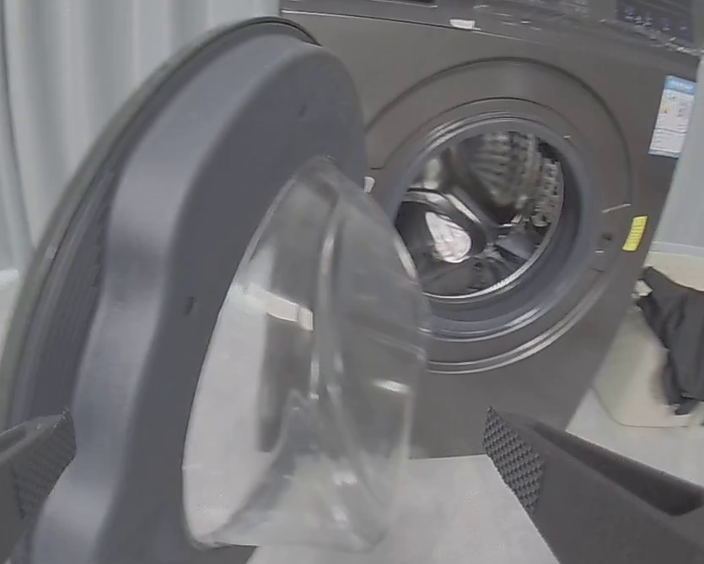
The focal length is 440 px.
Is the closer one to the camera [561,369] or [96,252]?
[96,252]

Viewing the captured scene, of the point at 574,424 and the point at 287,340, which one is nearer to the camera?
the point at 287,340

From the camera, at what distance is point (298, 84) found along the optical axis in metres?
0.213

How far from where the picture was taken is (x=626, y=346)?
36.48 inches

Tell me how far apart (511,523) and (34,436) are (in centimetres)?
83.9

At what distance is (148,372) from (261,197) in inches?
3.92

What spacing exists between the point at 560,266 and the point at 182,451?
0.612 meters

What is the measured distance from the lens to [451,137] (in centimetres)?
51.1

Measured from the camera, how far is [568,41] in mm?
462

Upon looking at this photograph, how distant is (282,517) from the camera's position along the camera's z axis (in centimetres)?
23.7

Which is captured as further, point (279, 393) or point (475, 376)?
point (475, 376)

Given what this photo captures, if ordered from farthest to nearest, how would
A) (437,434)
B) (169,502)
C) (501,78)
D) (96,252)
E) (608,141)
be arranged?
(437,434), (608,141), (501,78), (169,502), (96,252)

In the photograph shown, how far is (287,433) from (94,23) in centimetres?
99.1

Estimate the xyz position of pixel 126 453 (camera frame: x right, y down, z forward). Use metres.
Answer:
(-0.079, 0.066, 0.145)

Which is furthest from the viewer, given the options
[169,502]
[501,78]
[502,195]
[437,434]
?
[502,195]

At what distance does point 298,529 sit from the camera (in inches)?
9.57

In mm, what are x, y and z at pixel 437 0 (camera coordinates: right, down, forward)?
(104, -299, 418)

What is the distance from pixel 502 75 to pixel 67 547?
571 mm

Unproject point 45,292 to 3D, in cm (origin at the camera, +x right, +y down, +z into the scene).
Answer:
(-9.6, 0.7, 11.9)

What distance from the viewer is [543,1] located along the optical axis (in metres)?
0.427

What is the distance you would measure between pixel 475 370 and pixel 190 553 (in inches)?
22.00

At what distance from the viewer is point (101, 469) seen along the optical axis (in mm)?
142

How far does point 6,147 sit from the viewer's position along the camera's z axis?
0.824m
